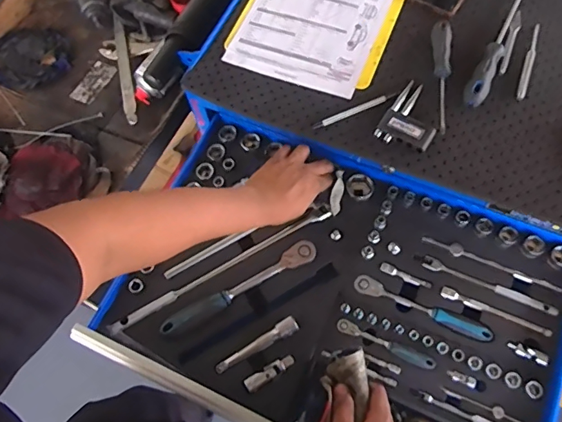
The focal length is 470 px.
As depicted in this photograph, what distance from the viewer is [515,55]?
69.1 centimetres

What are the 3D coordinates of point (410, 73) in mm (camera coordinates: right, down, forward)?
(191, -203, 695)

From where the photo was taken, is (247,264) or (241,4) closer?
(247,264)

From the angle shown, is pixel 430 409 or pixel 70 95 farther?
pixel 70 95

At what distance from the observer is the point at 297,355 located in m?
0.62

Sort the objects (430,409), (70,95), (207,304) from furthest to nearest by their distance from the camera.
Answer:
(70,95)
(207,304)
(430,409)

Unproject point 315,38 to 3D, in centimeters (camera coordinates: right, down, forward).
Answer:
(5.4, -27.0, 73.5)

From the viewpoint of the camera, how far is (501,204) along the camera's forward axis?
617mm

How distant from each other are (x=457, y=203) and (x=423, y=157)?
10.3 centimetres

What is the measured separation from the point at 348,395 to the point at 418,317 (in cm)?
16.4

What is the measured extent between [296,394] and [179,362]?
0.16 meters

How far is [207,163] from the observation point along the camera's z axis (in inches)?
29.31

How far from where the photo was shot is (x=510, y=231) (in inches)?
26.44

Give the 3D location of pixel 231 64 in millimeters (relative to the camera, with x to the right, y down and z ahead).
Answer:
(-77, -225, 724)

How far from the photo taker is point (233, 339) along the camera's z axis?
25.06 inches

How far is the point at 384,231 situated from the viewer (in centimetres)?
68.5

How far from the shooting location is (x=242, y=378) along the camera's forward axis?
24.26 inches

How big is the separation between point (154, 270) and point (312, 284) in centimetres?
22.7

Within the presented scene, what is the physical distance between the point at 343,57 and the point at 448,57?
152 mm

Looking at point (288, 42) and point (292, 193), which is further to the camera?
point (288, 42)

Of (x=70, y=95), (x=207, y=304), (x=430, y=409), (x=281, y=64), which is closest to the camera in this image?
(x=430, y=409)

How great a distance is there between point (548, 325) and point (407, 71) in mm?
404

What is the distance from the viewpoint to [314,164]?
0.67 m
